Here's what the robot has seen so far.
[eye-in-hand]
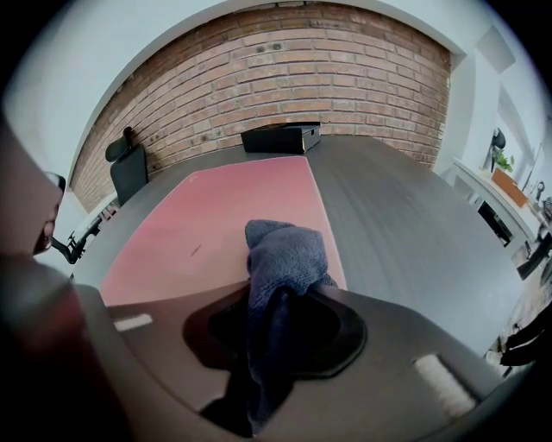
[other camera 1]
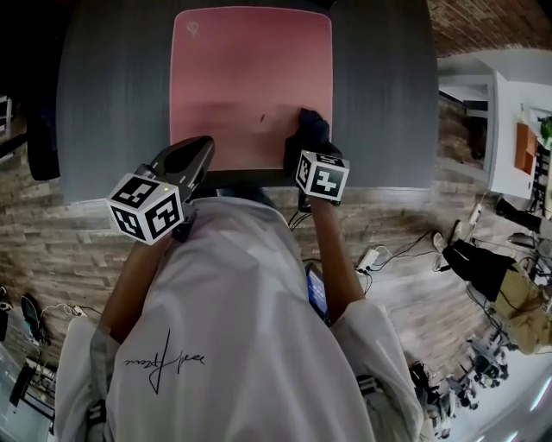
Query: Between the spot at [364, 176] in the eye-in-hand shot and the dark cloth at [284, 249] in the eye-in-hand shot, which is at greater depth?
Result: Between the spot at [364, 176] in the eye-in-hand shot and the dark cloth at [284, 249] in the eye-in-hand shot, the greater distance from the camera belongs to the spot at [364, 176] in the eye-in-hand shot.
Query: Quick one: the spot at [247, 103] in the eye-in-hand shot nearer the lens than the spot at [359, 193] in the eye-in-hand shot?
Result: no
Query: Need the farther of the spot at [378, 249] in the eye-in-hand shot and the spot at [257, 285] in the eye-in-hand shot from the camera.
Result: When the spot at [378, 249] in the eye-in-hand shot and the spot at [257, 285] in the eye-in-hand shot are compared by camera distance, the farther is the spot at [378, 249] in the eye-in-hand shot.
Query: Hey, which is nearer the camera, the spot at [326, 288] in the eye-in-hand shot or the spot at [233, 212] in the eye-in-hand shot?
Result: Comparing the spot at [326, 288] in the eye-in-hand shot with the spot at [233, 212] in the eye-in-hand shot, the nearer to the camera is the spot at [326, 288] in the eye-in-hand shot.
